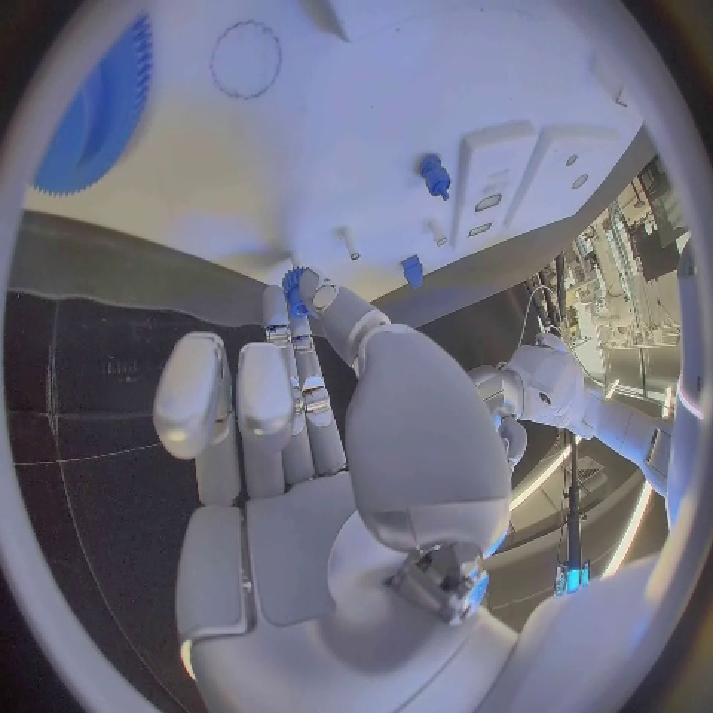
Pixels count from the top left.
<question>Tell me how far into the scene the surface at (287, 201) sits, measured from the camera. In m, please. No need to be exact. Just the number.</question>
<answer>0.09</answer>
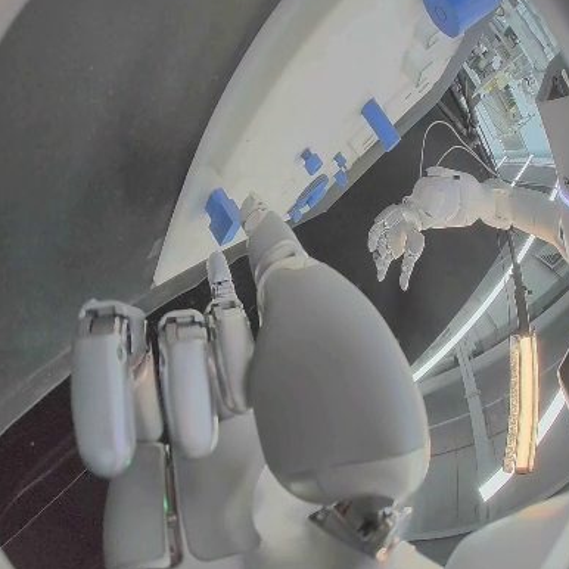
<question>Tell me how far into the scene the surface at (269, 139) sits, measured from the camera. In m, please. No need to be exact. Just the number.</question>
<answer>0.10</answer>
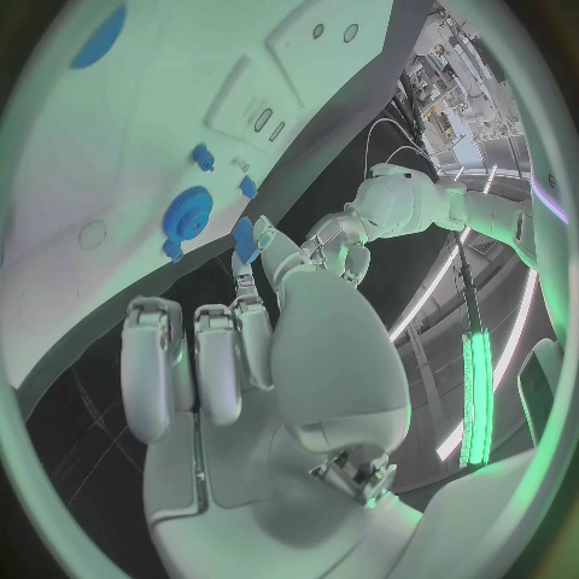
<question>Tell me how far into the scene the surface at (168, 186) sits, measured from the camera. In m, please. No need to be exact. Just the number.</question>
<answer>0.11</answer>
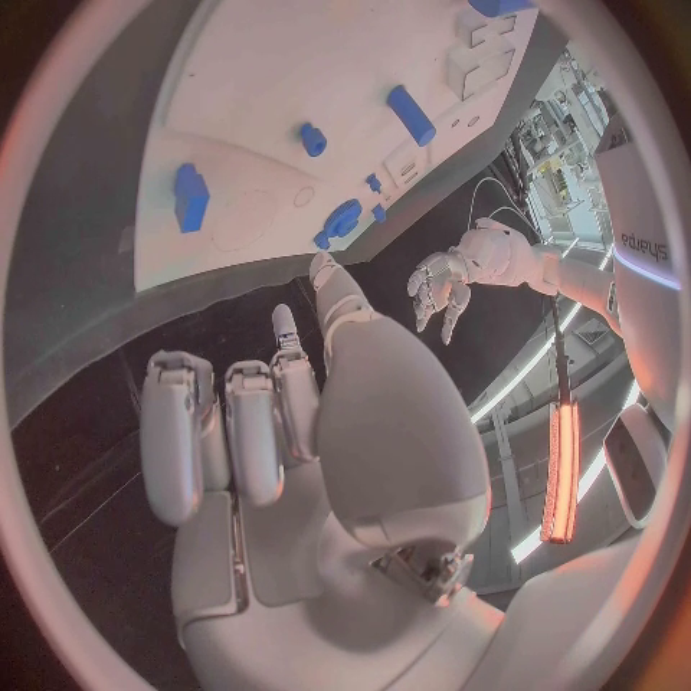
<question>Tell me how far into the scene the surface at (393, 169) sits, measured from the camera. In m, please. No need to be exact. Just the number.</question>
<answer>0.21</answer>
